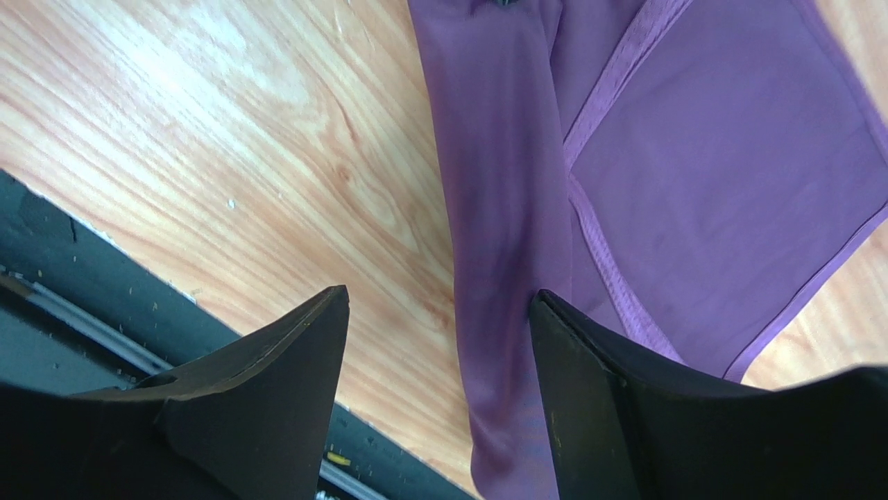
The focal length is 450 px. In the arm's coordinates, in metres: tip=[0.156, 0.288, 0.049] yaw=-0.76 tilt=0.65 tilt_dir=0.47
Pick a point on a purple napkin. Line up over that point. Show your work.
Purple napkin: at (661, 136)
Where the gripper would land: (416, 267)
Error right in the picture ≈ 0.108 m
Error up in the picture ≈ 0.050 m
Picture right, in the arm's axes = (cos(yaw), sin(yaw)) = (cos(-0.76), sin(-0.76)) = (0.725, -0.689)
Picture up, in the arm's axes = (-sin(yaw), cos(yaw)) = (0.689, 0.725)
Move = error right × picture right + error up × picture up = 0.108 × (0.725, -0.689) + 0.050 × (0.689, 0.725) = (0.113, -0.038) m
New position = tip + move = (0.156, 0.288) + (0.113, -0.038) = (0.269, 0.250) m
Distance to move = √(0.113² + (-0.038)²) = 0.119 m
Already lined up (within 0.02 m)? 0.119 ≥ 0.02, so no
